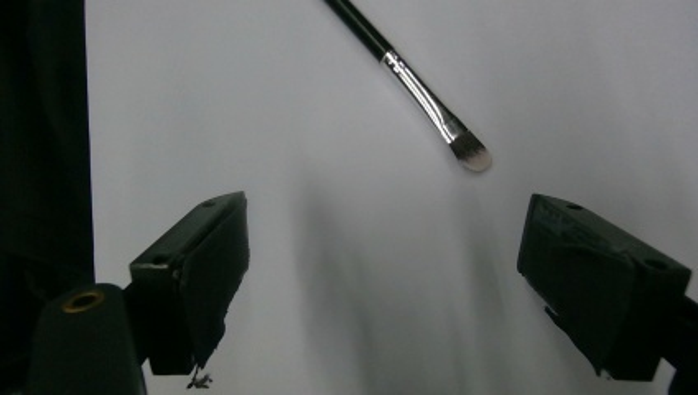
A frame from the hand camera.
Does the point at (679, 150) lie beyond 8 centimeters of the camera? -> Yes
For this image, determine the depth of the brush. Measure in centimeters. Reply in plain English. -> The depth is 13 centimeters.
